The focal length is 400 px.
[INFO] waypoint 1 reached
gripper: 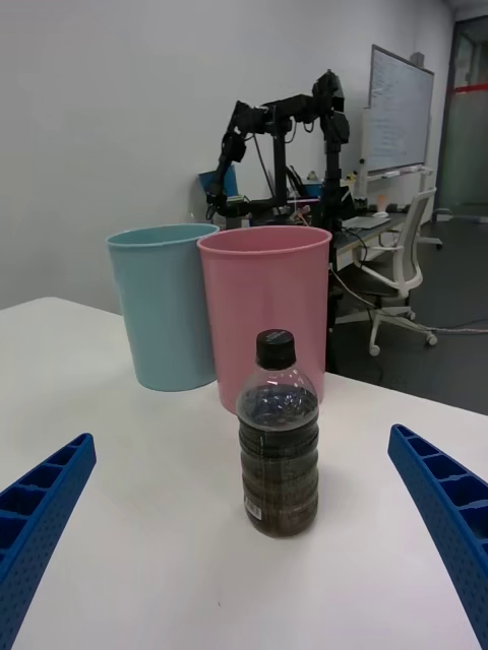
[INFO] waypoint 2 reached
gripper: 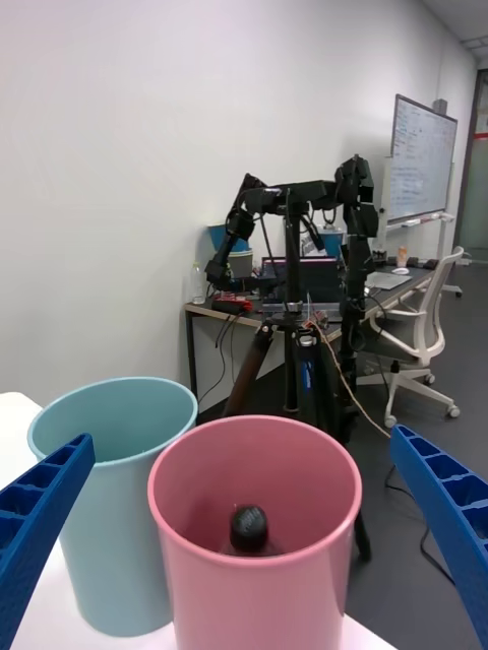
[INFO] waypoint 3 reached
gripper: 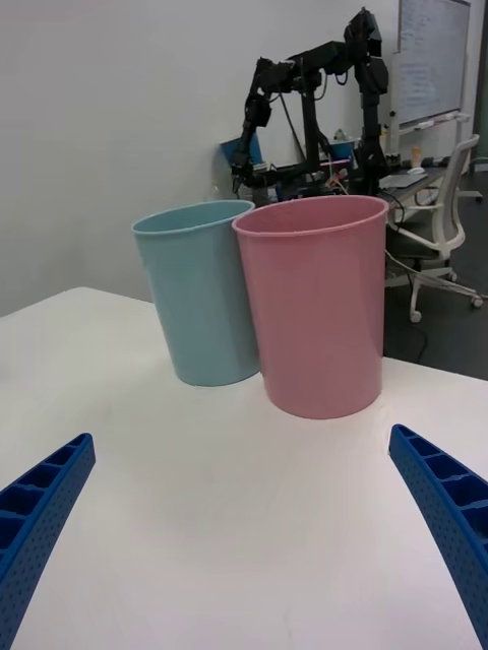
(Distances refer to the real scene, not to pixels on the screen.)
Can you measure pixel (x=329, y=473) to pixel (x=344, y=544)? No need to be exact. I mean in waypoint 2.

about 8 centimeters

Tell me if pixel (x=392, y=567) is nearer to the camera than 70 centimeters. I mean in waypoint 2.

no

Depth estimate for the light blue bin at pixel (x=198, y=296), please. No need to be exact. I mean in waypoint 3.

about 49 centimeters

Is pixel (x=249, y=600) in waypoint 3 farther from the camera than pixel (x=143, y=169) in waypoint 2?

no

